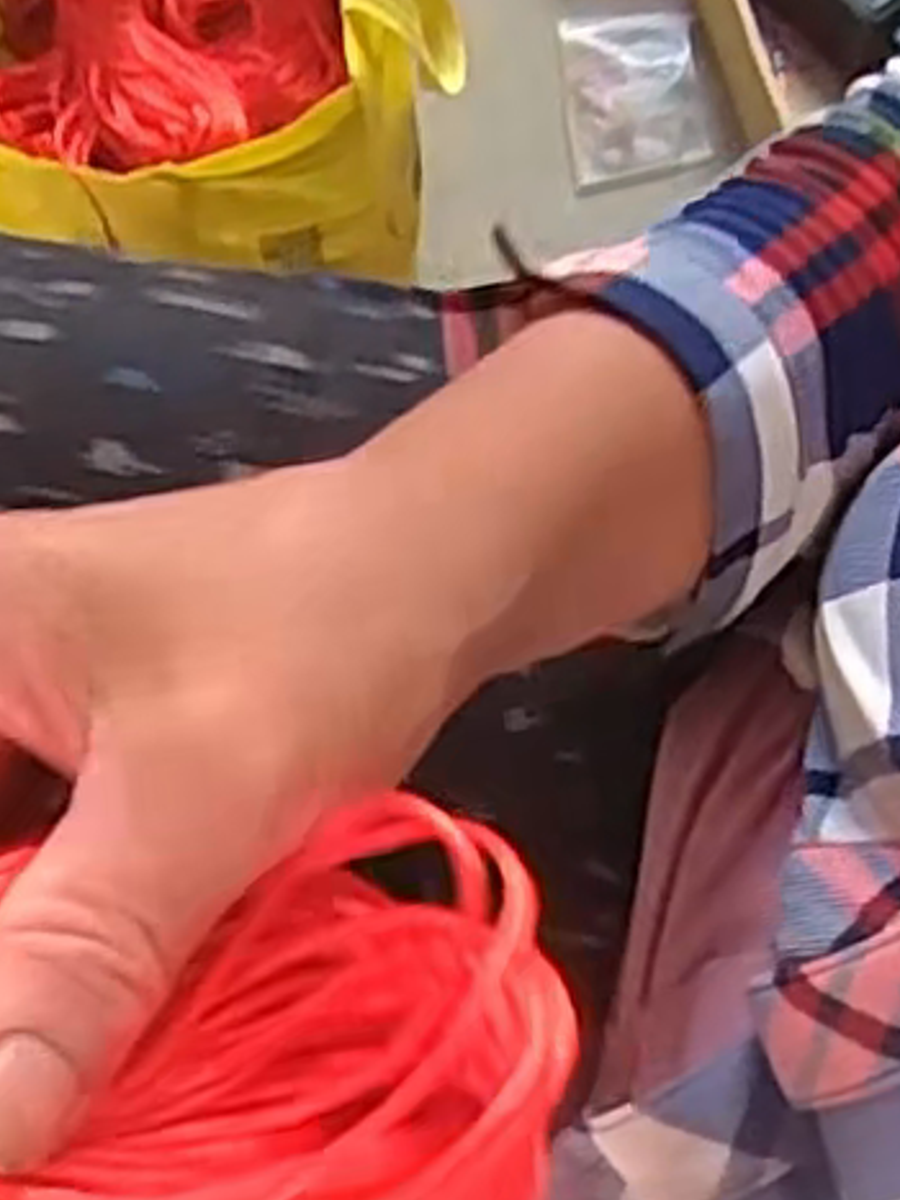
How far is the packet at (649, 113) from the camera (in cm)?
95.2
